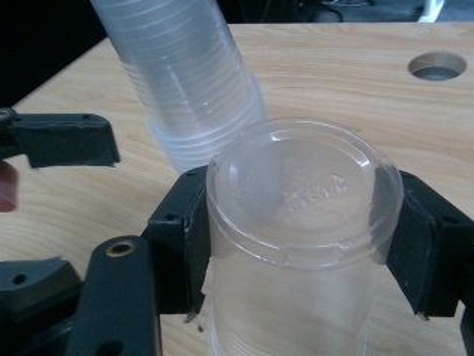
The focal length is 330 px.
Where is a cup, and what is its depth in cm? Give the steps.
Location: (304, 186)
Edges: (211, 237), (391, 237)
Apparent size = 391 - 211 = 180 px
Actual size ≈ 4.5 cm
Distance from the camera = focal length · actual size / apparent size = 330 · 4.5 / 180 = 8.2 cm
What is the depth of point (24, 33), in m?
0.937
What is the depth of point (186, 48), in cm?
14.8
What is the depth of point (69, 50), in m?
1.088
